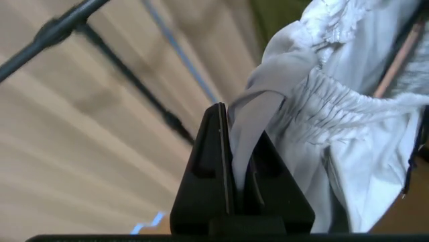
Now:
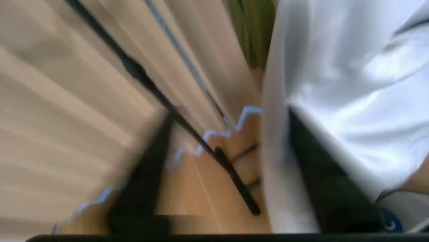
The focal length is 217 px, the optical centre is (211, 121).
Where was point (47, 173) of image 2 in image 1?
[86, 205]
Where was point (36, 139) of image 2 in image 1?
[81, 175]
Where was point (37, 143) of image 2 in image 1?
[81, 178]
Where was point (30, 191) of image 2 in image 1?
[69, 221]
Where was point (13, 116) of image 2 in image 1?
[66, 155]
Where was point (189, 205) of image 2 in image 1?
out of view
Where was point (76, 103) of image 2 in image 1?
[117, 144]
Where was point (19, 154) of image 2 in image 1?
[65, 187]
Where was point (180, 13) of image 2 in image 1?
[212, 67]
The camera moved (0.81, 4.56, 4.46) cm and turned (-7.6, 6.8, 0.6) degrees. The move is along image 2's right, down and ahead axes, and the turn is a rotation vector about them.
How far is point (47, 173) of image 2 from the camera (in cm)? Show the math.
Match in image 1: (86, 205)
Lens distortion: small
Without the rotation = (86, 205) rotated by (7.6, -6.8, -0.6) degrees = (56, 180)
Shift in x = 56 - 47 = 9 px, too small to triangulate
Depth by eye ~ 94.2 cm
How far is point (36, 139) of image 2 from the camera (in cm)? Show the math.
Match in image 1: (81, 175)
Lens distortion: small
Without the rotation = (81, 175) rotated by (7.6, -6.8, -0.6) degrees = (48, 150)
Shift in x = 48 - 36 = 12 px
Pixels from centre = 48 - 211 = -163 px
Depth = (focal length * move right - pixels from centre * move ahead) / shift = (217 * 0.81 - (-163) * 4.46) / 12 = (175.77 - (-726.98)) / 12 = 902.75 / 12 = 75.2 cm
